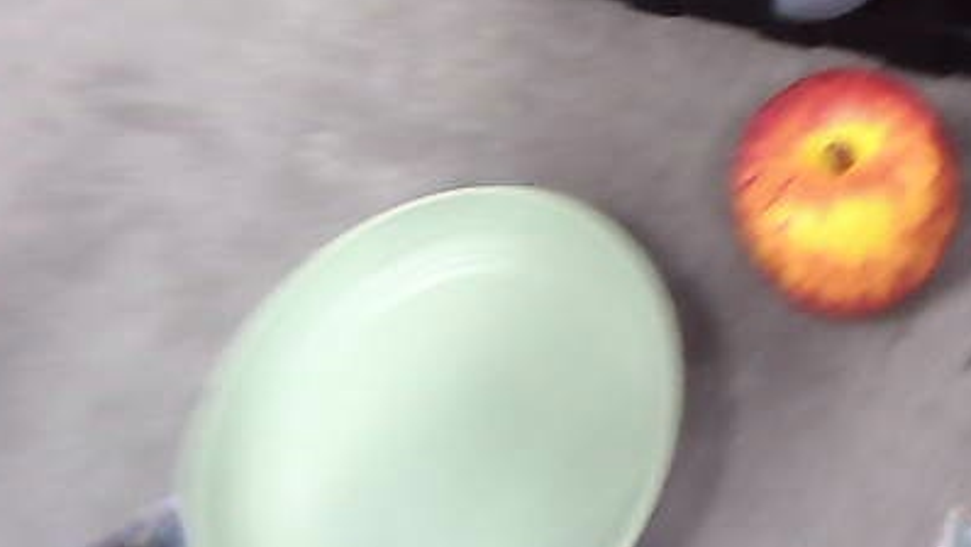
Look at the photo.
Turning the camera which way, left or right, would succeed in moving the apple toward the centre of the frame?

right

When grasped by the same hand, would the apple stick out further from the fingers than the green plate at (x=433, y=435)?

no

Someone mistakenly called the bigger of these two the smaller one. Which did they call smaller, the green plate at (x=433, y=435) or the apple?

the green plate

